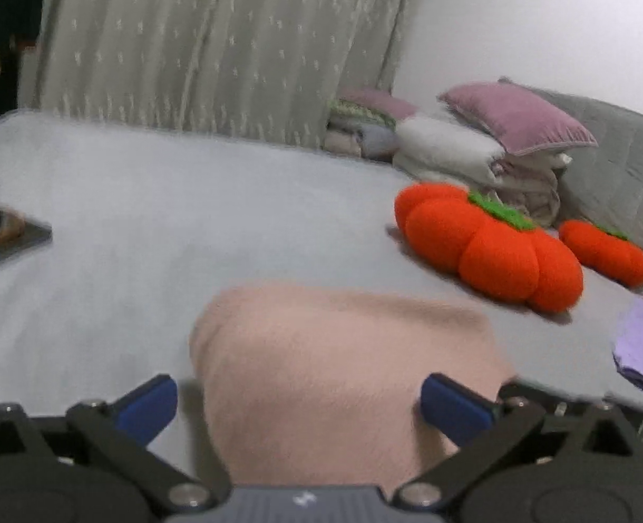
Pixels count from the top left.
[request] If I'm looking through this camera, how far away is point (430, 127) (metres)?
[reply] 1.50 m
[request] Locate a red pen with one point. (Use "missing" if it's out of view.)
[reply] missing
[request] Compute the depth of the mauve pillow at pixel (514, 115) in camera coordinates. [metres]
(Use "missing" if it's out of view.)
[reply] 1.23 m
